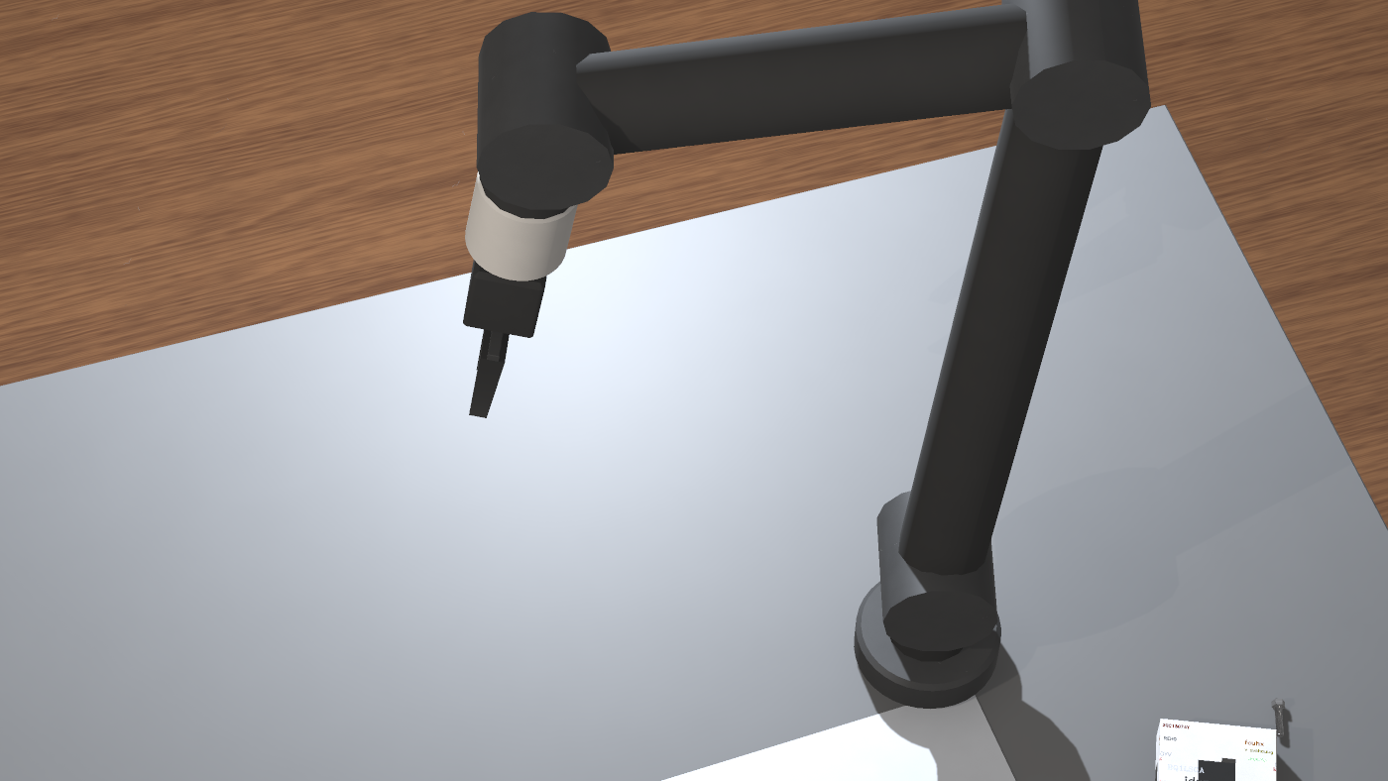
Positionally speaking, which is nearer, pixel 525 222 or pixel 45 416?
pixel 525 222

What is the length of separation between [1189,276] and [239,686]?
2.938 ft

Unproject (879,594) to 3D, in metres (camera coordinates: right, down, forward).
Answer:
(0.148, 0.163, 2.876)

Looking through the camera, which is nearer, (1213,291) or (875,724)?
(875,724)

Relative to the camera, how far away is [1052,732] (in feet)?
9.339

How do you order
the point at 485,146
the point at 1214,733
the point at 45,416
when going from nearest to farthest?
the point at 485,146
the point at 1214,733
the point at 45,416

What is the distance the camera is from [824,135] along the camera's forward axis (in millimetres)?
4170

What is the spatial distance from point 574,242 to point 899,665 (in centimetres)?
132.5

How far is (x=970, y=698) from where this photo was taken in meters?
2.862

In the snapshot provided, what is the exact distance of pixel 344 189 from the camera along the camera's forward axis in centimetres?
410.8

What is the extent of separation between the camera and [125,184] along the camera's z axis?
13.468ft

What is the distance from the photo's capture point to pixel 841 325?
307.9 cm

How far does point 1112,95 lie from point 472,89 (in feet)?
6.588

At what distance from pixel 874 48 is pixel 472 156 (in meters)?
1.888

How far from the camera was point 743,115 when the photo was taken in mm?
2308

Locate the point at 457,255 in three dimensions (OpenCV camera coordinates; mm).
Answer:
(-266, -152, 4056)

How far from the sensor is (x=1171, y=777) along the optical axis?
2.792m

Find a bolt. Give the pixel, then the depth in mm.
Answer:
[1278,709], 2856 mm
